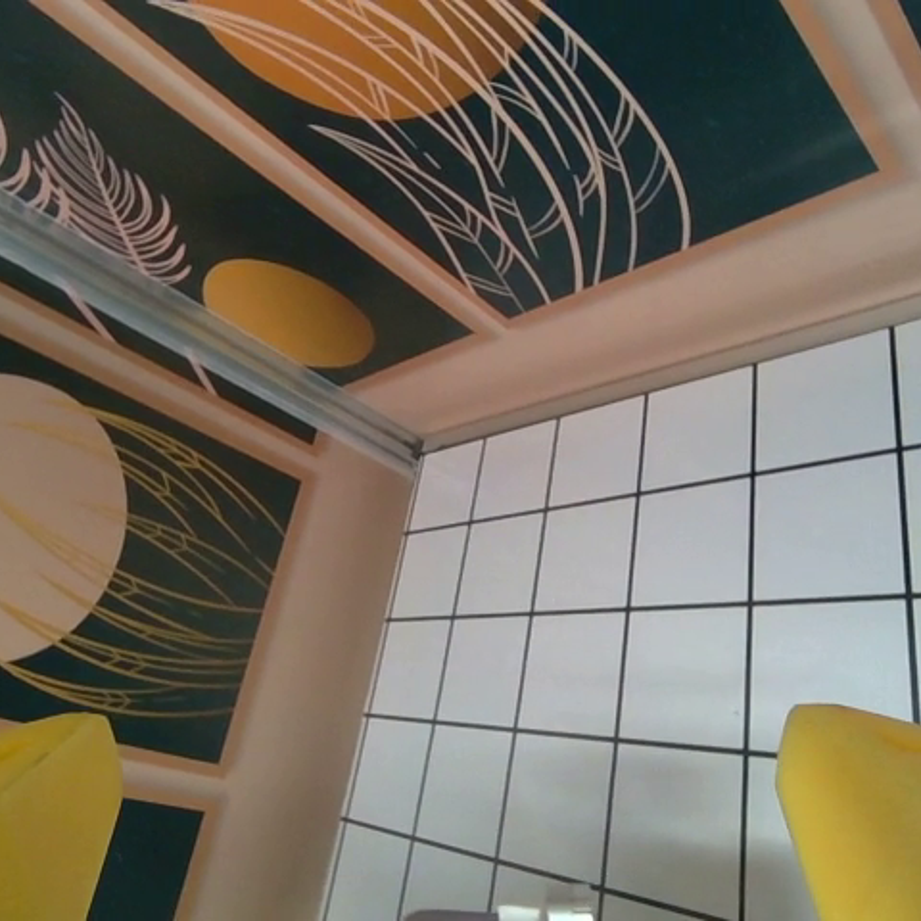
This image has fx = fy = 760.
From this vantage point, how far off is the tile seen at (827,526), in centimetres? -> 51.1
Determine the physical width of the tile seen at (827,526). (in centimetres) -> 9.3
